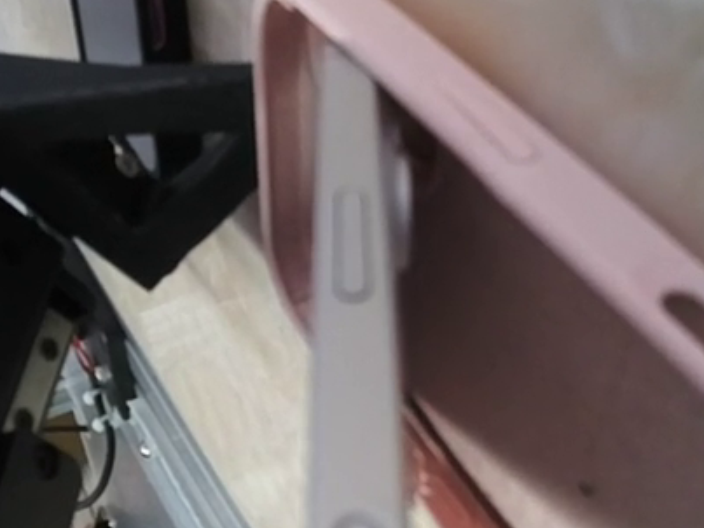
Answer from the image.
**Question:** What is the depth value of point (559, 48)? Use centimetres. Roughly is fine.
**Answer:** 10 centimetres

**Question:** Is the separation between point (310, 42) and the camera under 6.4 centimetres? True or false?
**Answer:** false

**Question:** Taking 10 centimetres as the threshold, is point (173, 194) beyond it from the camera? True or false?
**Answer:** true

